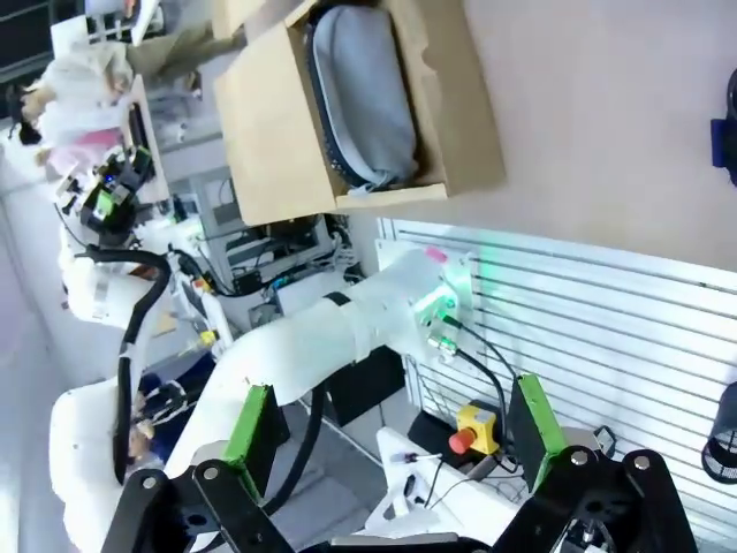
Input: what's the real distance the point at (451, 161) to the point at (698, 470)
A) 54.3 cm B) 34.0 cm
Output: A
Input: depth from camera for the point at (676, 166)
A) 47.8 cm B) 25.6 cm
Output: B
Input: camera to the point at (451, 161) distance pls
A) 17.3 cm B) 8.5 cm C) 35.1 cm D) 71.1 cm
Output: C
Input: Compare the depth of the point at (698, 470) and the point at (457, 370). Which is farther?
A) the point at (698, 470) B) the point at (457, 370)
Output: B
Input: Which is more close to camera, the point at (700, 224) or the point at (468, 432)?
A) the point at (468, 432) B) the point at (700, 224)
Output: B
